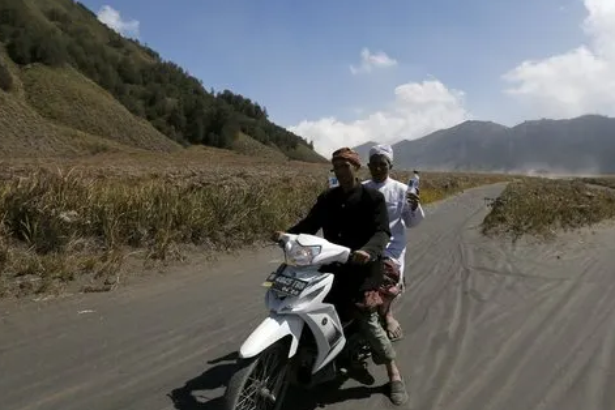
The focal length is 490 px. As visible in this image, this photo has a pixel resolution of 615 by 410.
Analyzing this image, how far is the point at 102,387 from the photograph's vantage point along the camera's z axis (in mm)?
4259

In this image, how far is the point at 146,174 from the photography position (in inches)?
727

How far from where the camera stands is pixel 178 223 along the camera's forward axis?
9.63 meters

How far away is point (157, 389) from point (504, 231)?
10.9m

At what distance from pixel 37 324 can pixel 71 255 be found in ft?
7.17

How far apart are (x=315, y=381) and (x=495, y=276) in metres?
5.88

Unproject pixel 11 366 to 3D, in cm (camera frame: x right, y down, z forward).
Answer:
(-258, 140, 462)

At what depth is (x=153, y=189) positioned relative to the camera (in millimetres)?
10474

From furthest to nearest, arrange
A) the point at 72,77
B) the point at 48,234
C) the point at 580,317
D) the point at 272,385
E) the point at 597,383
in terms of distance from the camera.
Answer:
1. the point at 72,77
2. the point at 48,234
3. the point at 580,317
4. the point at 597,383
5. the point at 272,385

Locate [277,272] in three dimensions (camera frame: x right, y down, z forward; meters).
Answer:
(-0.21, 0.48, 3.64)

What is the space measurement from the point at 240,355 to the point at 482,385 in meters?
2.37

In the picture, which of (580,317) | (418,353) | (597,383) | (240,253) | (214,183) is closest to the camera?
(597,383)

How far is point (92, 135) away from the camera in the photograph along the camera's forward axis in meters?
57.9

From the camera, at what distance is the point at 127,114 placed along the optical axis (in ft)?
222

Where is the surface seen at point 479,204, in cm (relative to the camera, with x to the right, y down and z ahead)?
(894, -4, 2494)

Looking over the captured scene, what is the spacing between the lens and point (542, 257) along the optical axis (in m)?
10.1

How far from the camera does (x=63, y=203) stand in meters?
8.18

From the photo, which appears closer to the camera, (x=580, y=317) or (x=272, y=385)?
(x=272, y=385)

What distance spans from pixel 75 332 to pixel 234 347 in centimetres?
170

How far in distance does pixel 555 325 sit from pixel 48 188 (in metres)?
7.81

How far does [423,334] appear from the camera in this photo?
5.65 metres

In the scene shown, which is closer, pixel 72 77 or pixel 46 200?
pixel 46 200

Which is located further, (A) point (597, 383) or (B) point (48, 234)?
(B) point (48, 234)
